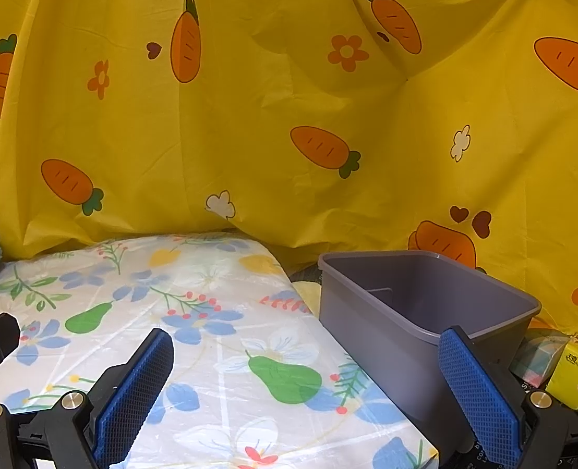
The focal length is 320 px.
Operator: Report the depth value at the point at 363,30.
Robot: It's 54.9 cm away.
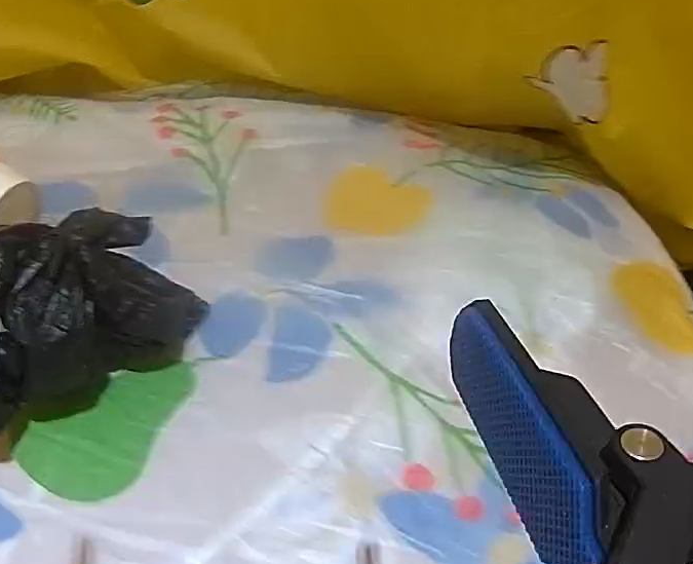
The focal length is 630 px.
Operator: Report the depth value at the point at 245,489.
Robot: It's 23.5 cm away.
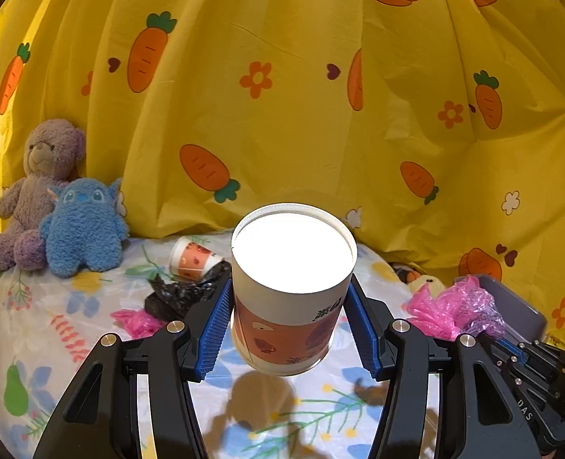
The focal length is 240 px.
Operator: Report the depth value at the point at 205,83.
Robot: It's 41.2 cm away.
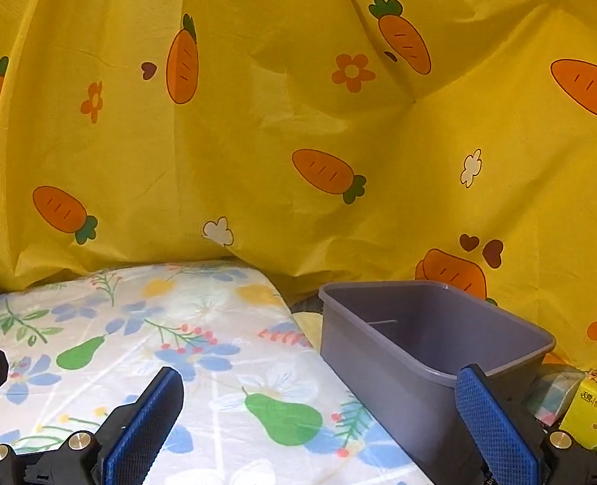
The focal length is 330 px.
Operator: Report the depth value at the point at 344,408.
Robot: It's 29.7 cm away.
